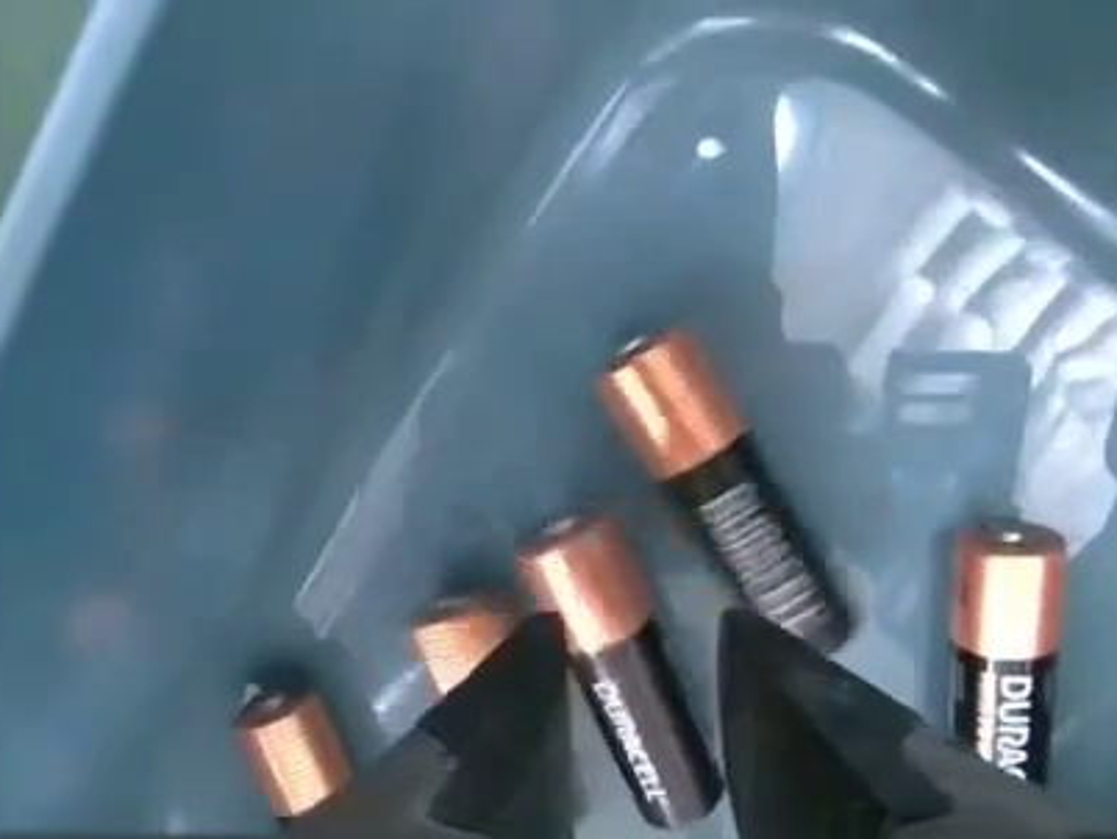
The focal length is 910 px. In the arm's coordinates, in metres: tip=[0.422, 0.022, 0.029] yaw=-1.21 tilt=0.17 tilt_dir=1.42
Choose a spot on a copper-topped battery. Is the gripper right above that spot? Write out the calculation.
Copper-topped battery: at (612, 690)
Where the gripper would land: (641, 615)
Error right in the picture ≈ -0.003 m
Error up in the picture ≈ -0.011 m
Picture right, in the arm's axes = (cos(yaw), sin(yaw)) = (cos(-1.21), sin(-1.21)) = (0.353, -0.936)
Picture up, in the arm's axes = (-sin(yaw), cos(yaw)) = (0.936, 0.353)
Move = error right × picture right + error up × picture up = -0.003 × (0.353, -0.936) + (-0.011) × (0.936, 0.353) = (-0.011, -0.001) m
Target = tip + move = (0.422, 0.022) + (-0.011, -0.001) = (0.411, 0.021) m
Length of the move = √((-0.011)² + (-0.001)²) = 0.011 m
Lined up (within 0.02 m)? 0.011 < 0.02, so yes
